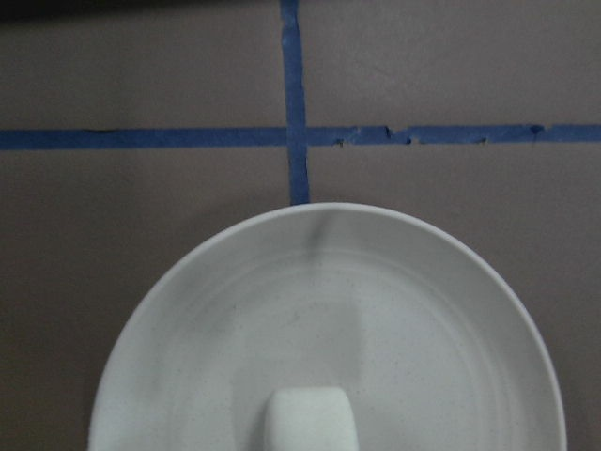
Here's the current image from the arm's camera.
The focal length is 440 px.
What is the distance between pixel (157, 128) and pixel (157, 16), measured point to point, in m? My estimate is 0.060 m.
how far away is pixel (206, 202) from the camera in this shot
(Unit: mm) Depth: 214 mm.
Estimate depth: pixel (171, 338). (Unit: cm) Maybe 19.3 cm.
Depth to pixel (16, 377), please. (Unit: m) Pixel (16, 377) sits about 0.197 m away.
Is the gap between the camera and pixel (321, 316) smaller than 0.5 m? Yes
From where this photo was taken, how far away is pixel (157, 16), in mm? 224 mm or so.
